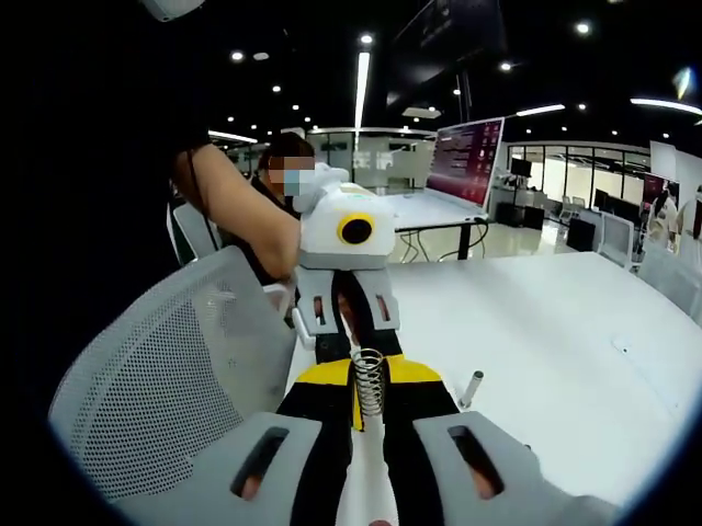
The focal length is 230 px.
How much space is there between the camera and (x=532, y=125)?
3.889 meters

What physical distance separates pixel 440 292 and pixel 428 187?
16.22 inches

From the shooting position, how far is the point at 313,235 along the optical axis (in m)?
0.169

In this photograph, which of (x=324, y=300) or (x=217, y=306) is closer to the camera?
(x=324, y=300)

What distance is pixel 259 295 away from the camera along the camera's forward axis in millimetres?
305

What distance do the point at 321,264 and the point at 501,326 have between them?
34.1 centimetres

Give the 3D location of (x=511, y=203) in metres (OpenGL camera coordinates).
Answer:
(3.150, 1.166, -4.034)

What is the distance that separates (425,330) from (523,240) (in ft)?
13.208

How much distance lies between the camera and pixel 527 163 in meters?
3.513

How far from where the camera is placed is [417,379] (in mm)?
84

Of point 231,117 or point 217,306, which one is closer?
point 217,306

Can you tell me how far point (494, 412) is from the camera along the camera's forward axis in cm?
19.5

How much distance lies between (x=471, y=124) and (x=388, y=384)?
64.6cm

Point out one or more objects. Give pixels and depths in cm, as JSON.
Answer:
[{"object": "pin", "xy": [472, 388], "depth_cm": 19.8}, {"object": "spring", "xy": [371, 384], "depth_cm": 11.7}]

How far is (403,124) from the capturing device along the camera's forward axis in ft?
15.818

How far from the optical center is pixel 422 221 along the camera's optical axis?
465mm

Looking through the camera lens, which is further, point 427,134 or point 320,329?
point 427,134

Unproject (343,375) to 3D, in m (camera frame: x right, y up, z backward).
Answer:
(-0.007, -0.050, -0.091)
